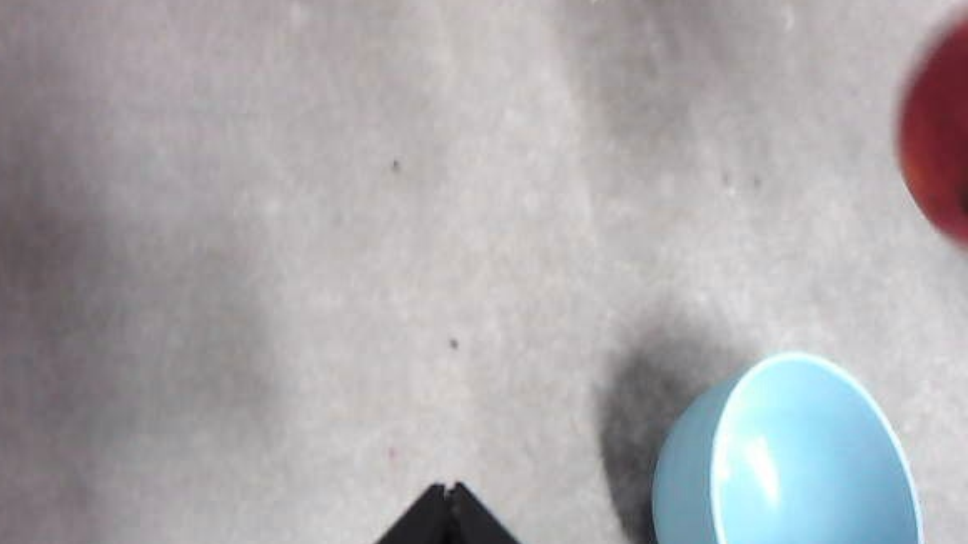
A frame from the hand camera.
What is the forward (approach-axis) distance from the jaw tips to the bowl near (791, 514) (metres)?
Approx. 0.179 m.
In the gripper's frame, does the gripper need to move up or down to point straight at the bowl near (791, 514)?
Down.
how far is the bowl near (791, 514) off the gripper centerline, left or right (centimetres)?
Right 15.4 cm.
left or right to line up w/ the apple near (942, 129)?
Right.
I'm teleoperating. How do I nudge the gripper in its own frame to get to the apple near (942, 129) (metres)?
Right 0.144 m; up 0.056 m; forward 0.116 m.
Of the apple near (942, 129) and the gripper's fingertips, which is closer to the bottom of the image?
The gripper's fingertips.
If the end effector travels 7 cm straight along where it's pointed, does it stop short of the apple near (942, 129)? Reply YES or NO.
YES.
